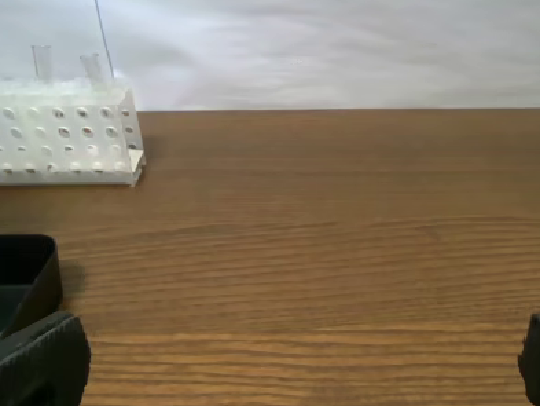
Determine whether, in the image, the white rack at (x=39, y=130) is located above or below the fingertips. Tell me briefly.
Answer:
The white rack at (x=39, y=130) appears above the fingertips in the image.
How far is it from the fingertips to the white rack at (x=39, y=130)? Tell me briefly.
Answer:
About 0.418 meters.
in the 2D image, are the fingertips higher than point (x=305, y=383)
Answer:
Yes.
